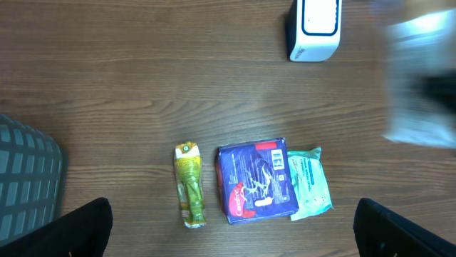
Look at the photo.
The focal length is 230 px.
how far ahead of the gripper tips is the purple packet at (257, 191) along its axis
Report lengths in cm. 22.2 centimeters forward.
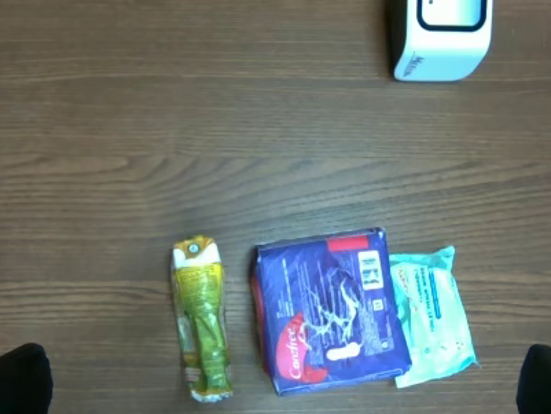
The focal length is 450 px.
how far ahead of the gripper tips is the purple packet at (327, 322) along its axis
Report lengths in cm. 22.7 centimeters forward.
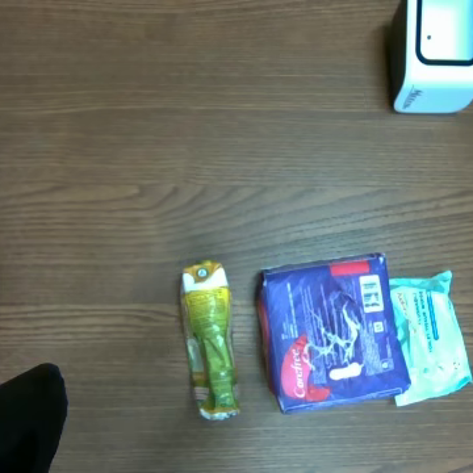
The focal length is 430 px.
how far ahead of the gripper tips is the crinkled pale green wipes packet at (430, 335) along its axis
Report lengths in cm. 26.4 centimeters forward.
